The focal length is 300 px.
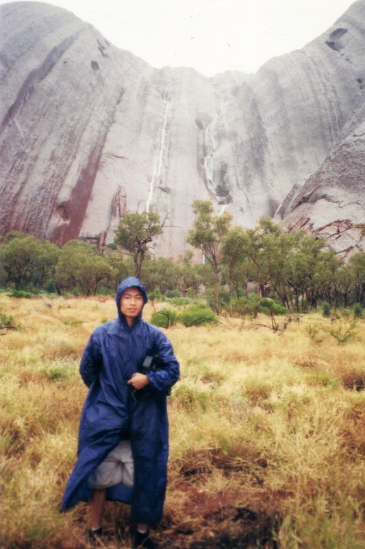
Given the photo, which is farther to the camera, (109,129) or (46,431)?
(109,129)

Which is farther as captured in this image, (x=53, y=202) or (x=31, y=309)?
(x=53, y=202)

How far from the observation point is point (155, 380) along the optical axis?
2.23 m

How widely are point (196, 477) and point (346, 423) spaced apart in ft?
6.15

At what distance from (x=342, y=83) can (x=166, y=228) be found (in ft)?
168

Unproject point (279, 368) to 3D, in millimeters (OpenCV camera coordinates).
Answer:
(1822, 1764, 5672)

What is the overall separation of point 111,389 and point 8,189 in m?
54.0

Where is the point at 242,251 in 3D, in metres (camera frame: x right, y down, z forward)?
(3.79, -1.46, 19.11)

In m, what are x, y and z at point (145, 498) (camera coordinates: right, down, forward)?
(-0.27, 1.63, 2.19)

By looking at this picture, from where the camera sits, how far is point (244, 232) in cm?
1923

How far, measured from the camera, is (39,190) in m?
49.4

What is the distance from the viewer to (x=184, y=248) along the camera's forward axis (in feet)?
194

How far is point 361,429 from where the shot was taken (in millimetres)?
3418

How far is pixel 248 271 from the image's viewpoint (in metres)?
27.7

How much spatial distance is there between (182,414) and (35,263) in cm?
3702

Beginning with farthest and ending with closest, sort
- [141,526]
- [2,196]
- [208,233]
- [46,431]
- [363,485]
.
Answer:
[2,196] → [208,233] → [46,431] → [363,485] → [141,526]

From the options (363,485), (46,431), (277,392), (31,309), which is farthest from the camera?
(31,309)

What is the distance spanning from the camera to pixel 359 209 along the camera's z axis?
42.1 metres

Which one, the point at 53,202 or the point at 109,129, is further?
the point at 109,129

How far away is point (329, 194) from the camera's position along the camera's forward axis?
45.9 metres

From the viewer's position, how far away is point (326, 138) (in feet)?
211

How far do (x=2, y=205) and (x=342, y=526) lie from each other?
54.5 metres

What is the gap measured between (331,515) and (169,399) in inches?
102
